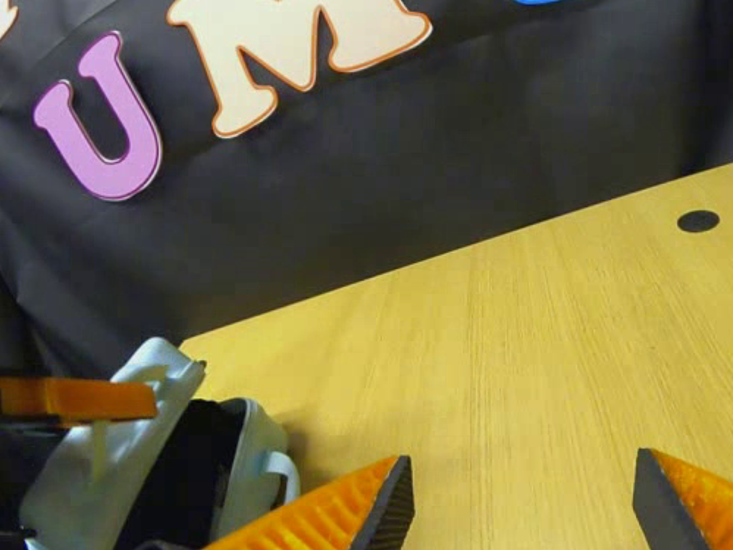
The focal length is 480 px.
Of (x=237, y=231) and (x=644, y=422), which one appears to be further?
(x=237, y=231)

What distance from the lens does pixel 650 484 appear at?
0.11 metres

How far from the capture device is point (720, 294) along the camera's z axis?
1.255 ft

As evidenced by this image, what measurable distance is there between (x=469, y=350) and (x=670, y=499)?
17.28 inches

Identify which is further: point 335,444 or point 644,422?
point 335,444

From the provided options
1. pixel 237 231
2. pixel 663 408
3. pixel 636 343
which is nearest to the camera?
pixel 663 408

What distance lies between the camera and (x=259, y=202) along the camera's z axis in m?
0.81

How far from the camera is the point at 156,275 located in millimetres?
930

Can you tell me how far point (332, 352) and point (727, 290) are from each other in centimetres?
52.5

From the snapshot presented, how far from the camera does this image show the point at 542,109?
0.63m

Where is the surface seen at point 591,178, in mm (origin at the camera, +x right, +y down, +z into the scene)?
(348, -177, 668)

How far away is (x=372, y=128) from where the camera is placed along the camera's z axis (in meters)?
0.70

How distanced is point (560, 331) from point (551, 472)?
0.640 feet

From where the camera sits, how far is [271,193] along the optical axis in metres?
0.79

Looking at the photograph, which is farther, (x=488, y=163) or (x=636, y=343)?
(x=488, y=163)

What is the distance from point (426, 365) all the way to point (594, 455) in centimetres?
25.0

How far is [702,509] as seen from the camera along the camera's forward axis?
85mm

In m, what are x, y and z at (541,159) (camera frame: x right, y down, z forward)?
(0.263, -0.206, 0.672)

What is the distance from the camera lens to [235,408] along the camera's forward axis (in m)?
0.52

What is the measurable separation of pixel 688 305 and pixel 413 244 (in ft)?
1.56

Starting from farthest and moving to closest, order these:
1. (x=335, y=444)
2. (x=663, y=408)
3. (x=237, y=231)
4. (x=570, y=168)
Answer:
1. (x=237, y=231)
2. (x=570, y=168)
3. (x=335, y=444)
4. (x=663, y=408)

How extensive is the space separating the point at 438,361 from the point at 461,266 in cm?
22.1

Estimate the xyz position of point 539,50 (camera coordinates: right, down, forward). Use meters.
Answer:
(0.231, -0.380, 0.587)
